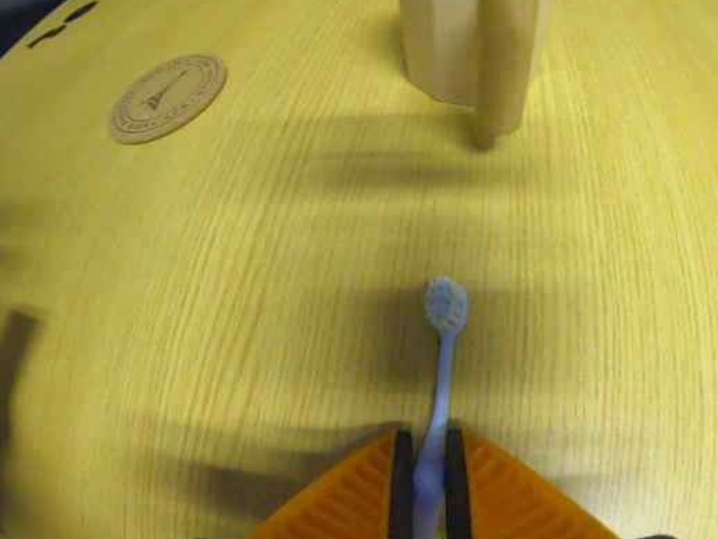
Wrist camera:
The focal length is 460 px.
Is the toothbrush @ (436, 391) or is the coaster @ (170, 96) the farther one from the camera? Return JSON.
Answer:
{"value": "coaster"}
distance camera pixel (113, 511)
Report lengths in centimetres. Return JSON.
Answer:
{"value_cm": 15.0}
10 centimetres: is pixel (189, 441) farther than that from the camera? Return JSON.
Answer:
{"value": true}
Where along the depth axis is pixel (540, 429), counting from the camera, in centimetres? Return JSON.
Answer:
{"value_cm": 14.1}
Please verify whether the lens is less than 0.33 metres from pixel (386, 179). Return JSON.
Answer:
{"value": true}
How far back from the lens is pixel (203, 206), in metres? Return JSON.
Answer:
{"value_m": 0.213}
